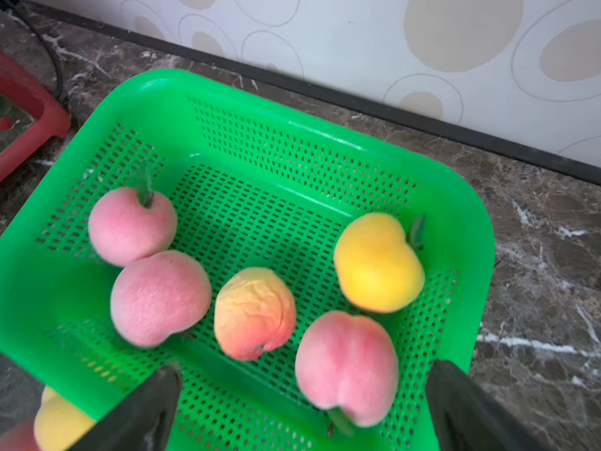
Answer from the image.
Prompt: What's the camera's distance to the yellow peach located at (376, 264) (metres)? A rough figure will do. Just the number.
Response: 0.23

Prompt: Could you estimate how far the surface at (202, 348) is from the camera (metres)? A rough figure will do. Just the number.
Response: 0.29

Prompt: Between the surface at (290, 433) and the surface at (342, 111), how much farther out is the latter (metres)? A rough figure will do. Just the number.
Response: 0.12

